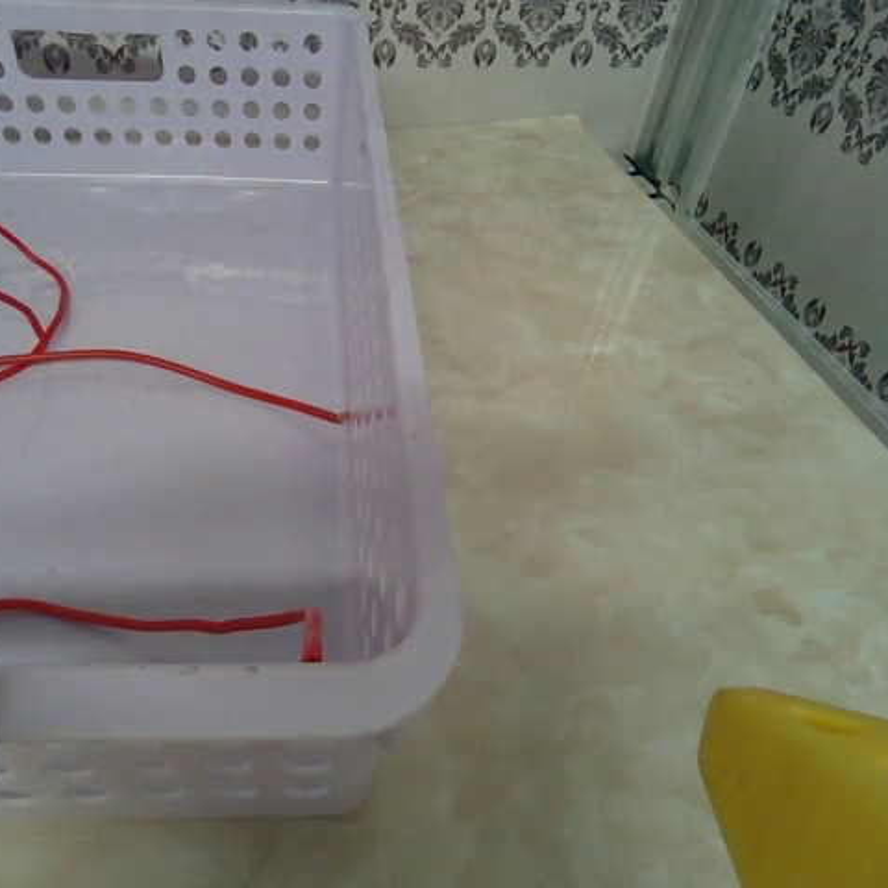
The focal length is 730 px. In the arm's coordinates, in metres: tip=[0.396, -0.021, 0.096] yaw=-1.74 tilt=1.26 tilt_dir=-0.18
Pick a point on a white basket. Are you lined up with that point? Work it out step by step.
White basket: pixel (213, 202)
Spot straight below the gripper: (346, 740)
Gap right in the image: about -0.060 m
Gap up in the image: about 0.300 m
Image right, in the arm's axes = (cos(yaw), sin(yaw)) = (cos(-1.74), sin(-1.74)) = (-0.168, -0.986)
Image up, in the arm's axes = (-sin(yaw), cos(yaw)) = (0.986, -0.168)
Move = gap right * image right + gap up * image up = -0.060 * (-0.168, -0.986) + 0.300 * (0.986, -0.168) = (0.306, 0.009) m
New position = tip + move = (0.396, -0.021) + (0.306, 0.009) = (0.702, -0.012) m
Length of the move = sqrt(0.306^2 + 0.009^2) = 0.306 m
Lined up (within 0.02 m)? 0.306 >= 0.02, so no
